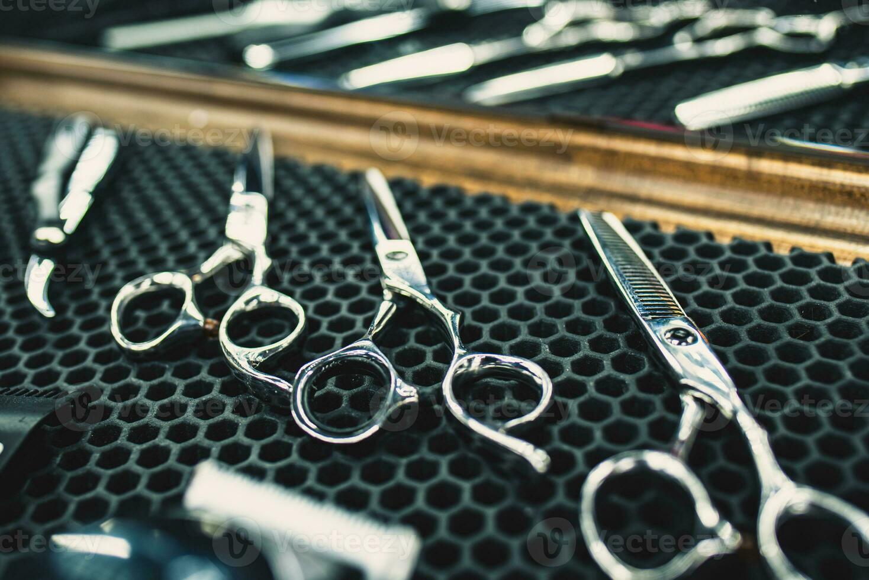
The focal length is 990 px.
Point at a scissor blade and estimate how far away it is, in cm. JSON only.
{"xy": [659, 313], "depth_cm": 37.2}
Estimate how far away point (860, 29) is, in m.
0.530
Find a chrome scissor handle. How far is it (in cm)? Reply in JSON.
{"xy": [189, 306], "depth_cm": 40.2}
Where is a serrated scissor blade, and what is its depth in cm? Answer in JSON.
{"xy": [630, 268], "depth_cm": 39.3}
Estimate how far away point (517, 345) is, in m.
0.390
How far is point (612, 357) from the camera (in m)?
0.380
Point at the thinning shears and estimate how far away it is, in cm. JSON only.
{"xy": [380, 367], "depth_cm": 37.0}
